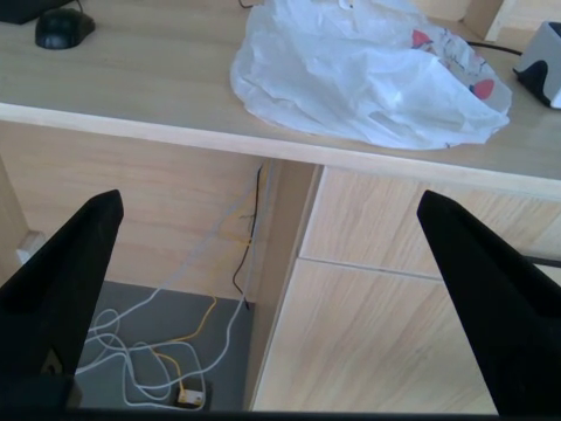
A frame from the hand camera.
Figure out whether the surface at column 214, row 107 or the surface at column 284, row 301 is nearer the camera. -> The surface at column 214, row 107.
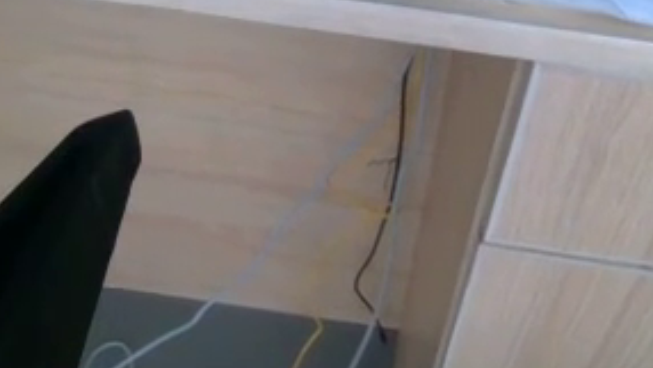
Figure out whether the surface at column 208, row 245 or the surface at column 453, row 284 is nearer the camera. -> The surface at column 453, row 284.
